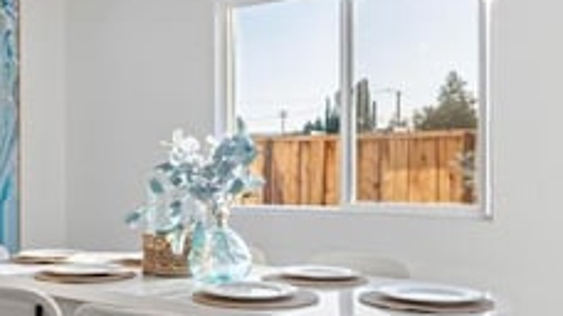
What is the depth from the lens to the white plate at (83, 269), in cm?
268.4
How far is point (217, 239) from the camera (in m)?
2.50
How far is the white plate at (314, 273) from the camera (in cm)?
260.6
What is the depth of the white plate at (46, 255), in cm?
308.2
